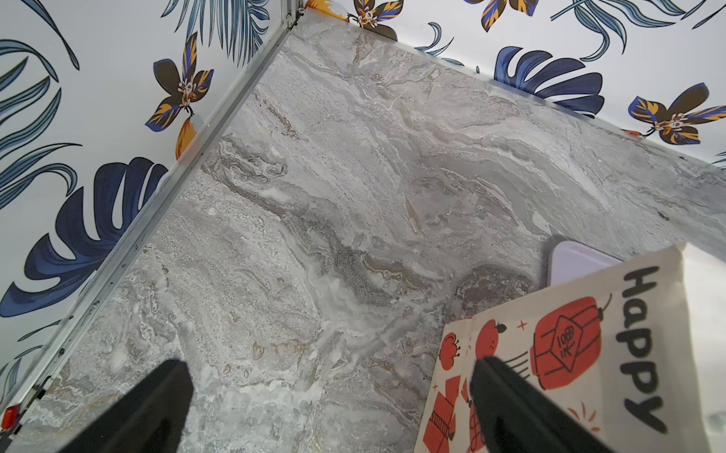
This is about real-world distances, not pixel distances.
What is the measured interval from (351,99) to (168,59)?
0.845 ft

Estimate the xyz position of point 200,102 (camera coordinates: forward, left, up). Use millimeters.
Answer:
(428, 244, 174)

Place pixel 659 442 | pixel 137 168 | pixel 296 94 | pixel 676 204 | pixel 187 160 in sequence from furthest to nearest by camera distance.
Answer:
pixel 676 204 → pixel 296 94 → pixel 187 160 → pixel 137 168 → pixel 659 442

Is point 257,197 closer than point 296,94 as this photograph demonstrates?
Yes

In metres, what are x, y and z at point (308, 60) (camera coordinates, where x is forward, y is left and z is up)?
(0.492, 0.092, 0.261)

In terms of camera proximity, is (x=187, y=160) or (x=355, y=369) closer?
(x=355, y=369)

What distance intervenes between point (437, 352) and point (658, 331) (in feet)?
0.797

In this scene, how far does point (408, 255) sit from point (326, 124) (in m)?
0.215

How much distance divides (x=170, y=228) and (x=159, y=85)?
16.3cm

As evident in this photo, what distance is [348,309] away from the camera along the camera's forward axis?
0.368m

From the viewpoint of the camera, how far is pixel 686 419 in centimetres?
13.2

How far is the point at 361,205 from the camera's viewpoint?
1.374 ft

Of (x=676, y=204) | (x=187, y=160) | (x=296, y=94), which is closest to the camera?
(x=187, y=160)

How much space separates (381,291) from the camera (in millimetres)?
384

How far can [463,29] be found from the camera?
51.9cm

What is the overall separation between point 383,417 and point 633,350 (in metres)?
0.246

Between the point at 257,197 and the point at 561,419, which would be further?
the point at 257,197

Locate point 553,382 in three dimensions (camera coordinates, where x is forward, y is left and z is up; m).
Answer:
(0.196, -0.107, -0.083)

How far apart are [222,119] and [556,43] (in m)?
0.532

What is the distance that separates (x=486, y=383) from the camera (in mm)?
99

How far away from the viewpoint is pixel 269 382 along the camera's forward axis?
32.7 centimetres

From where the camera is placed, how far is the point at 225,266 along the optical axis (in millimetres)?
357

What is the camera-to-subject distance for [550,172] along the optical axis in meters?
0.496
